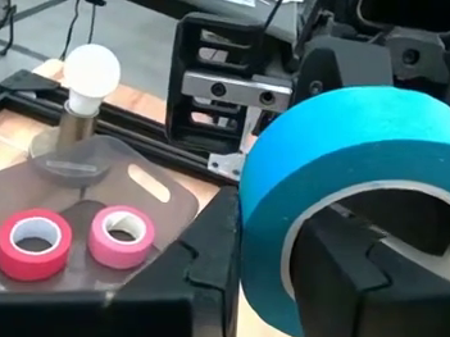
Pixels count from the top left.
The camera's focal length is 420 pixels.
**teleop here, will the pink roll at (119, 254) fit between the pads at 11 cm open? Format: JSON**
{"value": true}

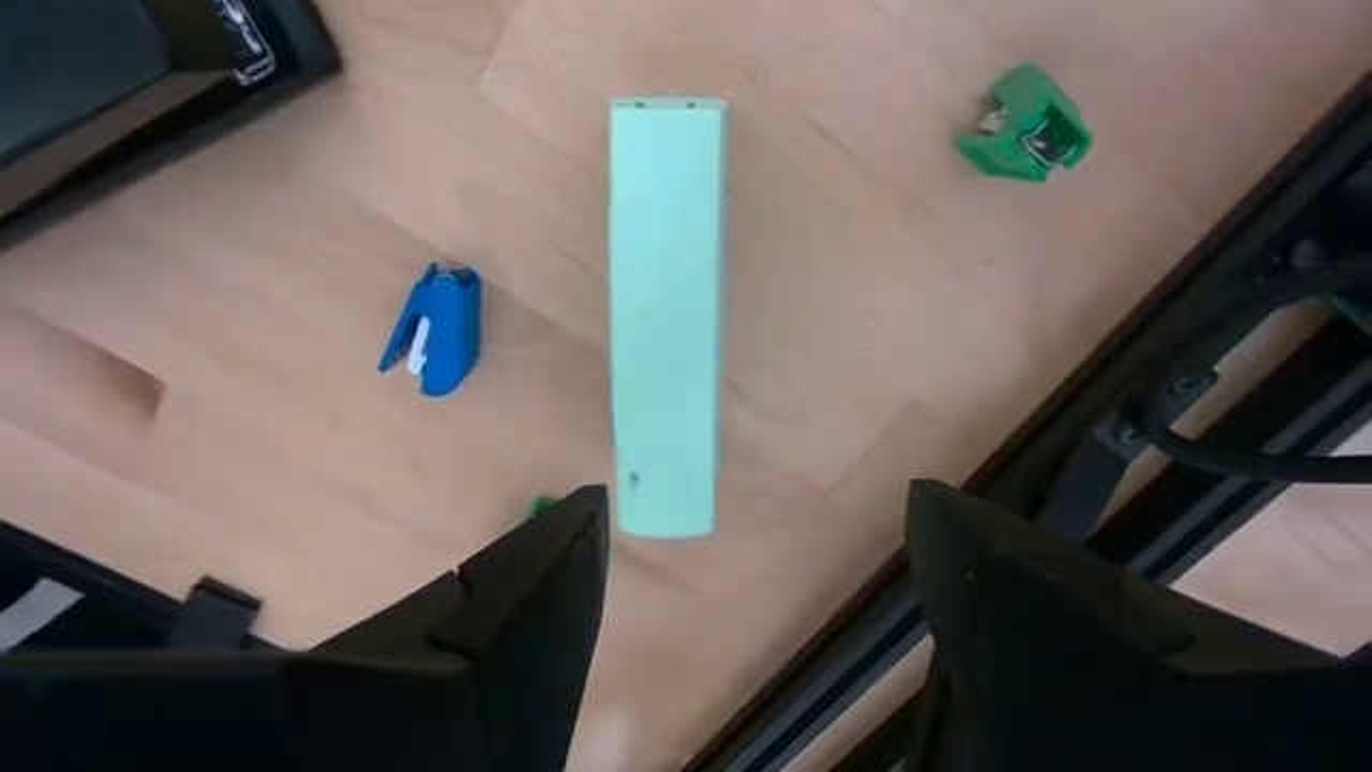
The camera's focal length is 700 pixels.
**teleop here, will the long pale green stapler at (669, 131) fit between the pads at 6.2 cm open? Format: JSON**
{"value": true}

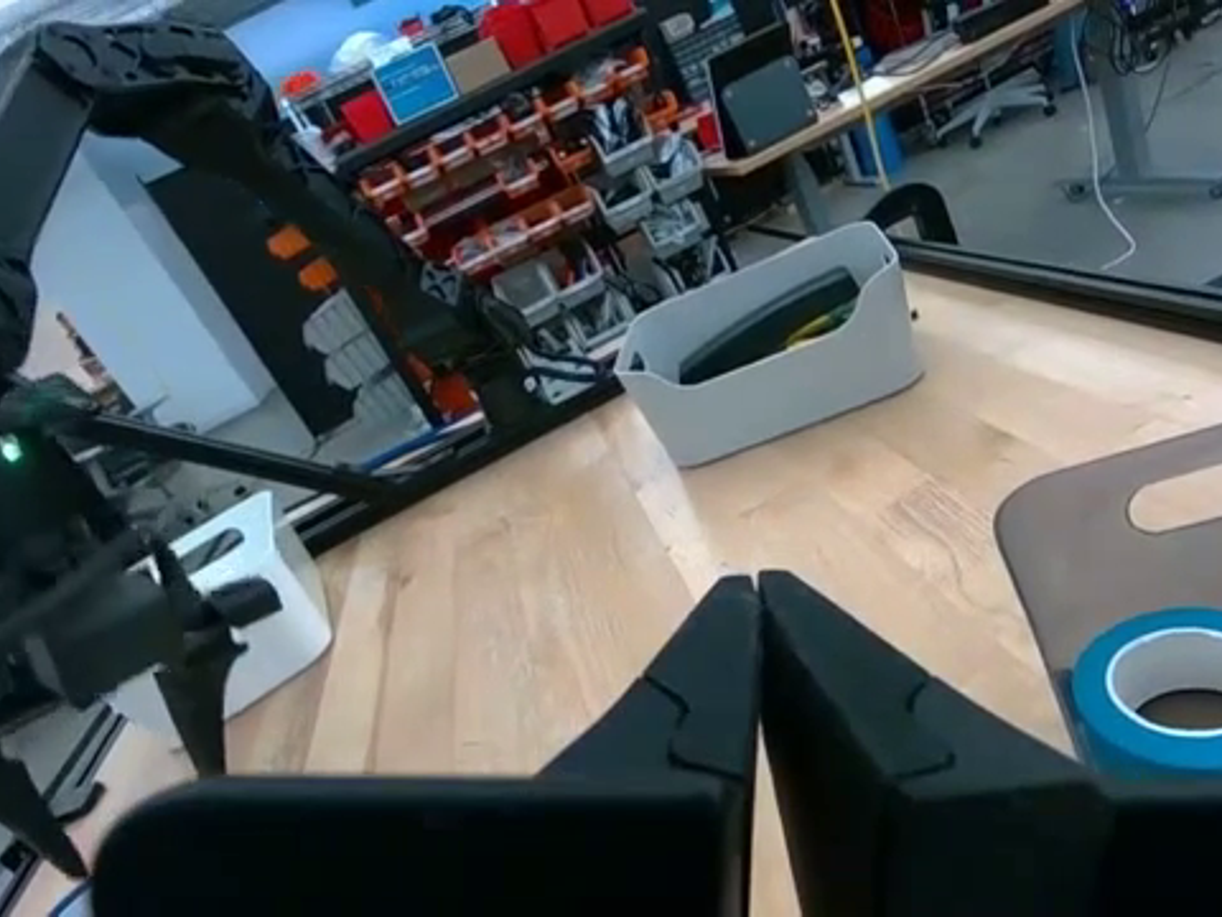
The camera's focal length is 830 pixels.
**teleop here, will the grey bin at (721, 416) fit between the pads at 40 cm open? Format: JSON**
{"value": true}

